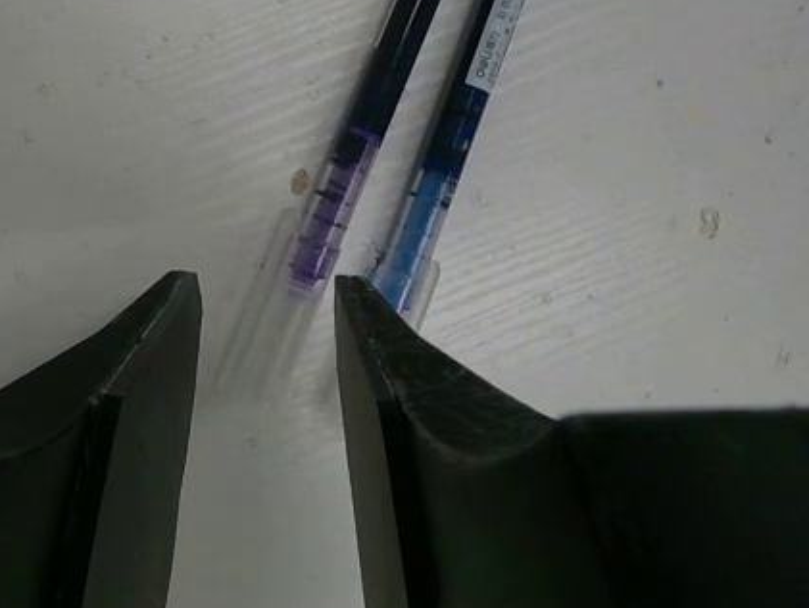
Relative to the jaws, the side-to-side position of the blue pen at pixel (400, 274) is 3.0 centimeters right.
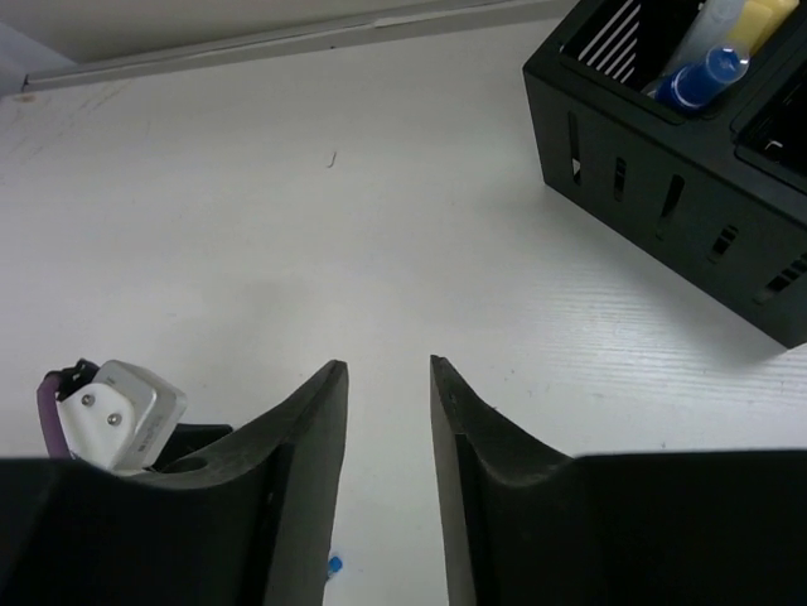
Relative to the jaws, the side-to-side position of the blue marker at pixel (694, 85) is 13.0 centimeters right.
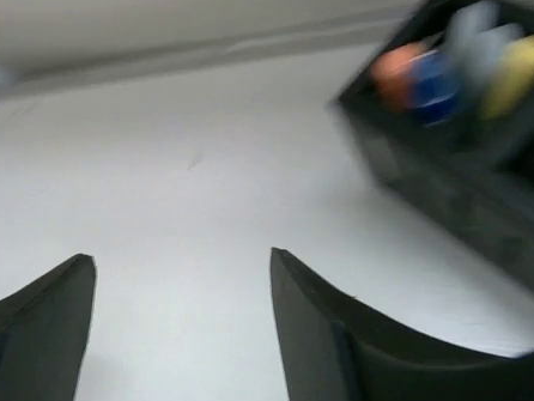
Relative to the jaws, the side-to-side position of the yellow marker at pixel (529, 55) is 18.1 centimeters right.
